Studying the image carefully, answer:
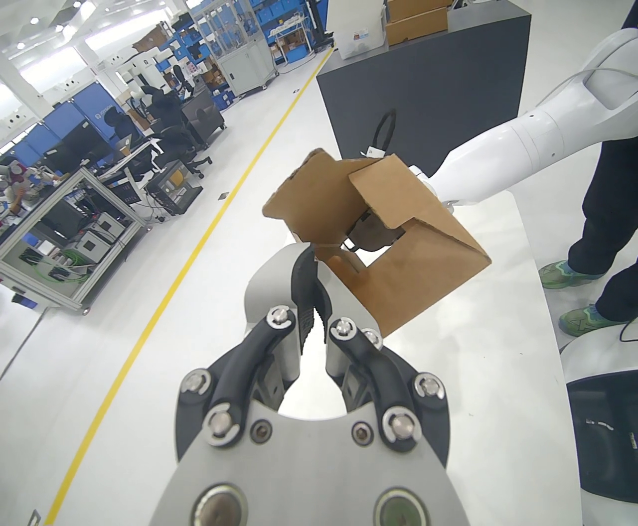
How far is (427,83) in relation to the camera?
0.845 metres

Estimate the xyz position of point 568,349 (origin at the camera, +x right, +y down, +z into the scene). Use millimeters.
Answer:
(748, 243, 629)

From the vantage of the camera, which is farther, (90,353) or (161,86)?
(161,86)

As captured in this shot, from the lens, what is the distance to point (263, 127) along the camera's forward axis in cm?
344.8

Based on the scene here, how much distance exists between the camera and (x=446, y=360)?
0.403 metres

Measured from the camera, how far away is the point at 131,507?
1071 mm

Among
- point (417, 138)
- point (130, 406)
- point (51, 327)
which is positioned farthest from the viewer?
point (51, 327)

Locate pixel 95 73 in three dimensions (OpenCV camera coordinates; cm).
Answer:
(-521.7, -465.9, 519.6)

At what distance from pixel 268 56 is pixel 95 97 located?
4454 millimetres

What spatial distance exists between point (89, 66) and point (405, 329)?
8725 millimetres

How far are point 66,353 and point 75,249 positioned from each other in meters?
0.981

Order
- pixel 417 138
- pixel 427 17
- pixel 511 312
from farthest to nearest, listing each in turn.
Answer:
pixel 417 138, pixel 427 17, pixel 511 312

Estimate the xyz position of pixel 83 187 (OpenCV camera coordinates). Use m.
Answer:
(-2.574, -0.885, 2.539)

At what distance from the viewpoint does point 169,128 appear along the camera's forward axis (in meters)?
2.887

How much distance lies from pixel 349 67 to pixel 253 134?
297.5 centimetres

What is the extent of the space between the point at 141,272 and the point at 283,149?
2.002m

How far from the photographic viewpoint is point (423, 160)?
1082mm

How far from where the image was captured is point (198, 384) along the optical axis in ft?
0.251

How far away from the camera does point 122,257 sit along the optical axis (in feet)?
8.729

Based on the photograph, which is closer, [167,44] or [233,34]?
[233,34]

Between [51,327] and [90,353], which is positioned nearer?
[90,353]

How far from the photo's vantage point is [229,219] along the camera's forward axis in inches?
88.61

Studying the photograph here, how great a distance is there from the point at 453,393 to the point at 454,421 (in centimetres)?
4.1
